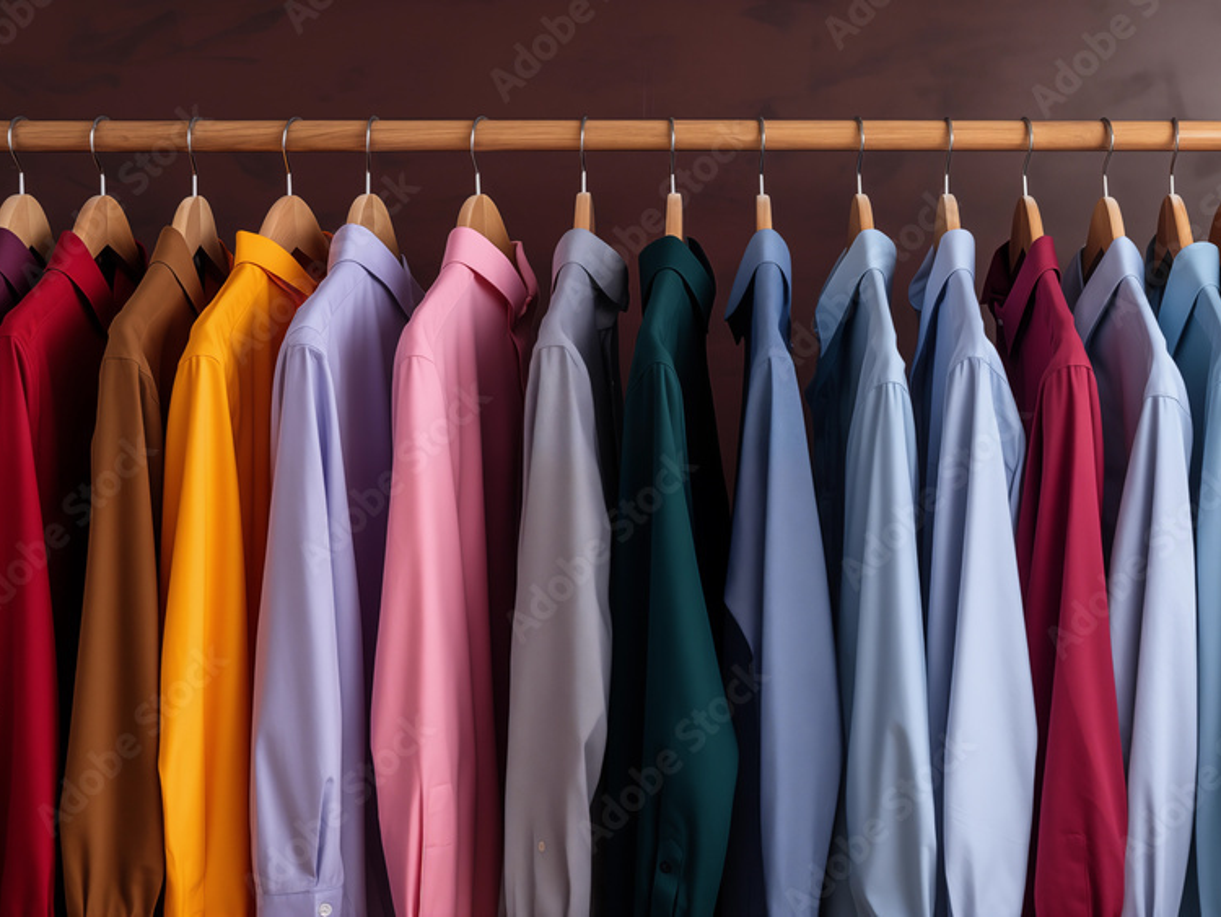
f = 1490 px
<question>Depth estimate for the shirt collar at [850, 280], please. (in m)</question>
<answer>1.439 m</answer>
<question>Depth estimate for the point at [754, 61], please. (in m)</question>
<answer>1.967 m</answer>
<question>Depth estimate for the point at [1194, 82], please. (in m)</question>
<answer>1.990 m</answer>
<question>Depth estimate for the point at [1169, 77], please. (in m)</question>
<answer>1.989 m</answer>
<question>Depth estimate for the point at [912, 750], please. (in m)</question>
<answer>1.282 m</answer>
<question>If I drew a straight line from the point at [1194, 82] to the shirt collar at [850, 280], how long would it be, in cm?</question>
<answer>81.1 cm</answer>
